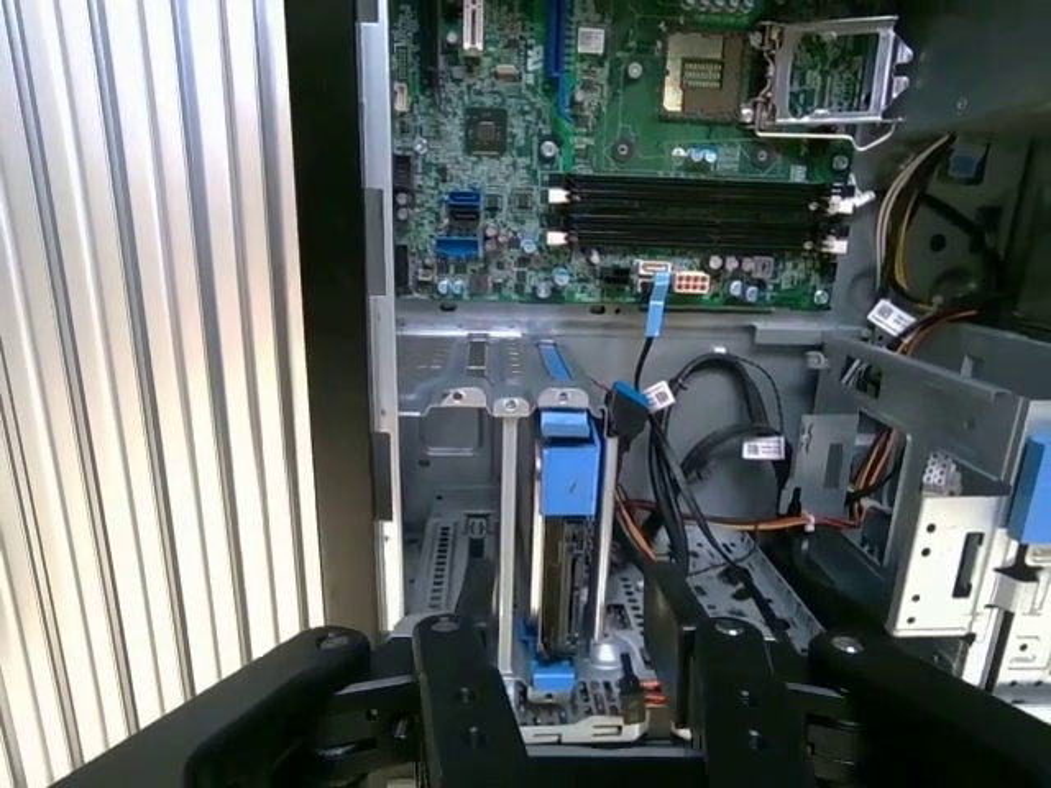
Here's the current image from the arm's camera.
[request] Would the blue bracket at [570, 450] go between two walls 0.8 centimetres apart? Answer yes or no.
[reply] No
[request] The blue bracket at [570, 450] is how far from the camera?
[reply] About 23.0 centimetres.
